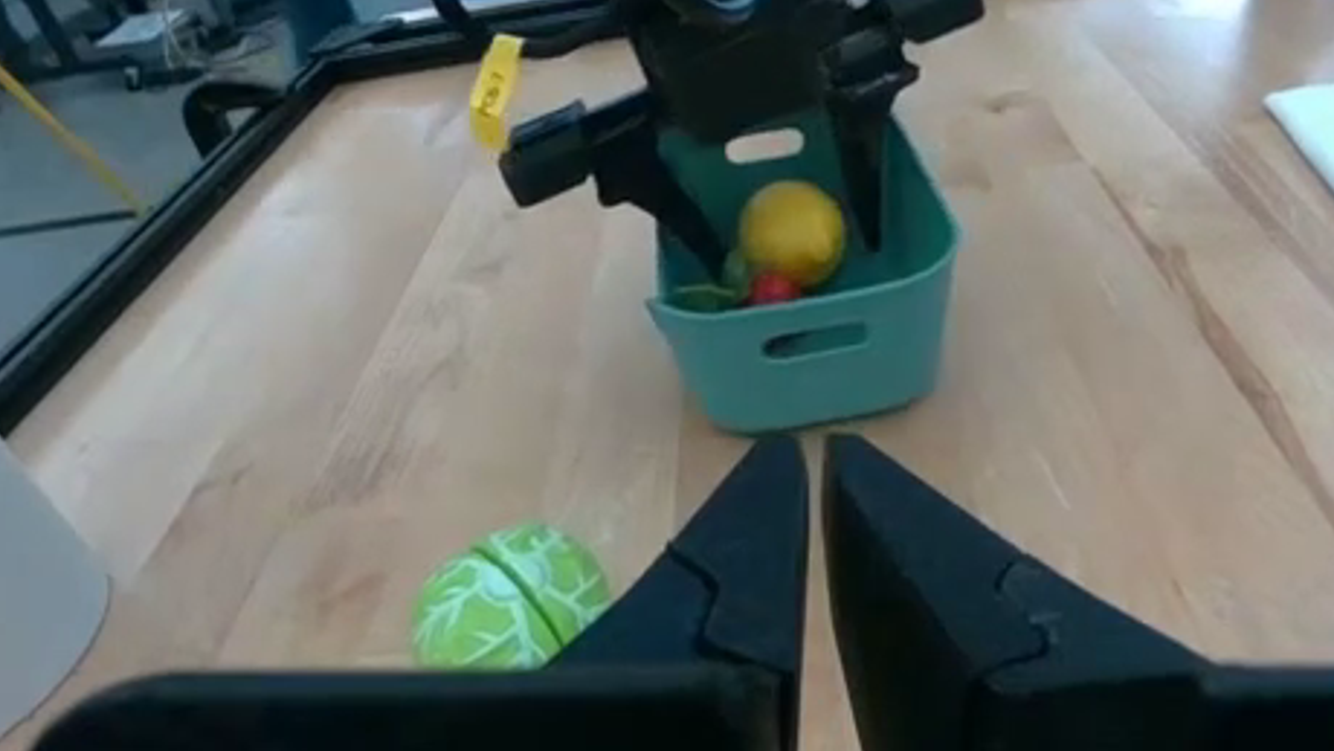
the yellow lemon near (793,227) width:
4.1cm
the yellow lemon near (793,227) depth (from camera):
36.1cm
